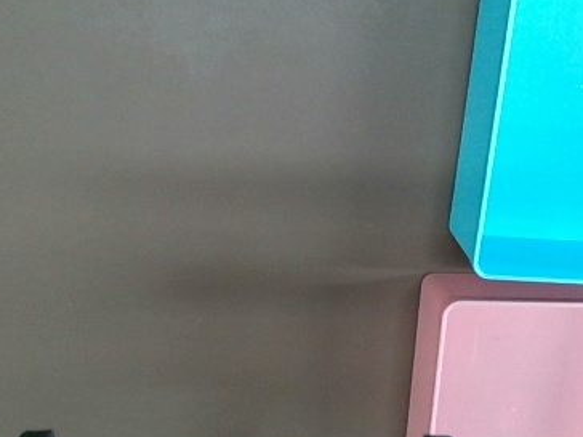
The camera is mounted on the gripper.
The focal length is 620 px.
distance from the point at (103, 172) to the point at (79, 50) (millimetres) = 110
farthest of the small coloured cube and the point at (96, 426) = Not in the image
camera-to-point at (5, 175) distance (millimetres) = 569
